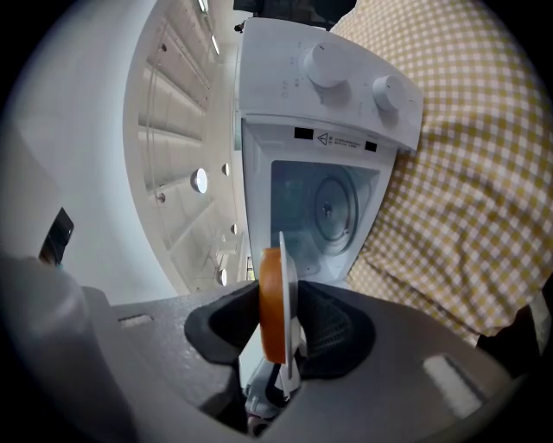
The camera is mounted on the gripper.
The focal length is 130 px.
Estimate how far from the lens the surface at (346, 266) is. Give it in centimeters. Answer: 29.0cm
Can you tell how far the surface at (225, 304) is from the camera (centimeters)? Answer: 6.1cm
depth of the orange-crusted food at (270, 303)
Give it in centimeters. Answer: 8.6cm
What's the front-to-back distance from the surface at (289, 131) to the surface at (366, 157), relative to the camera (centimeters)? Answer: 2.8cm
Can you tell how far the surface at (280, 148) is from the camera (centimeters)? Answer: 13.3cm
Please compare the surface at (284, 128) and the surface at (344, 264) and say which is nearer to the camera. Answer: The surface at (284, 128)
